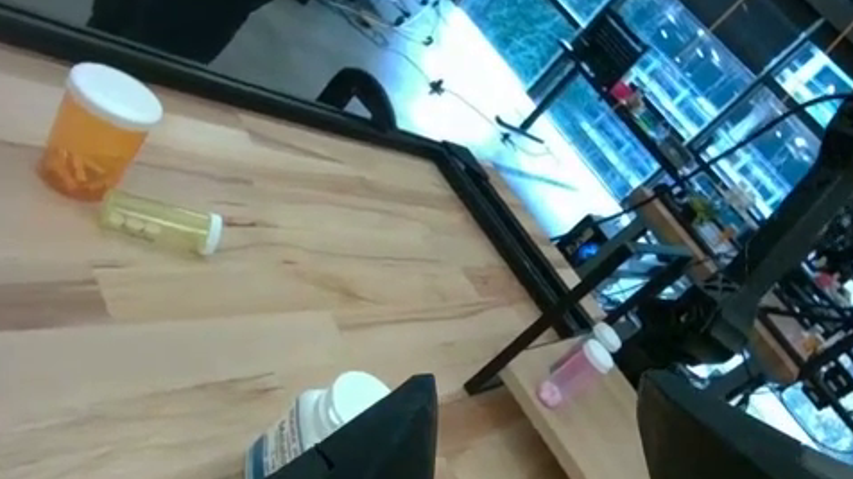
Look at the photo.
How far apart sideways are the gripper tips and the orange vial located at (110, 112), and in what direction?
Left by 0.208m
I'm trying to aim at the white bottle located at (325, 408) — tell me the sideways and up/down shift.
Left by 0.082m and down by 0.080m
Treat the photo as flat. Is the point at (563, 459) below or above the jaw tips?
Below
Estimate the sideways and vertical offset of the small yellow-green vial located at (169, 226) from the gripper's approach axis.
Left by 0.202m and down by 0.024m
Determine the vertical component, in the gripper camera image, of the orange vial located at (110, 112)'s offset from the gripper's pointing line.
Up by 0.044m
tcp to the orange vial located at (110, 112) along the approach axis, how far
0.220m
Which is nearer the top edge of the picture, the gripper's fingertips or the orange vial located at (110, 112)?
The orange vial located at (110, 112)
